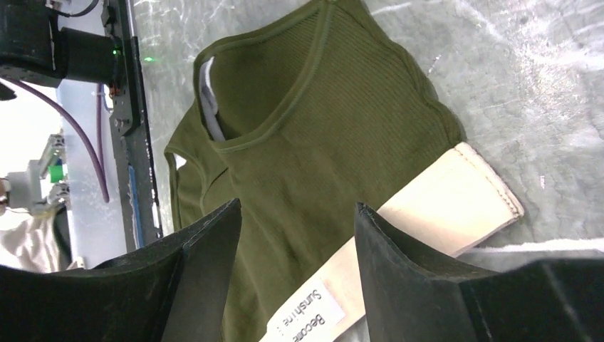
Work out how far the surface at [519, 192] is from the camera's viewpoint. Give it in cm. 12.3 centimetres
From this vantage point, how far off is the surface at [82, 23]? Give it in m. 0.531 metres
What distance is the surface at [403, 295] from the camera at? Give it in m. 0.069 metres
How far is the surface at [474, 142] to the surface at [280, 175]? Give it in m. 0.114 metres
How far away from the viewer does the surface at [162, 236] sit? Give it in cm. 37.0 centimetres
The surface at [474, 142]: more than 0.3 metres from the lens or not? Nope
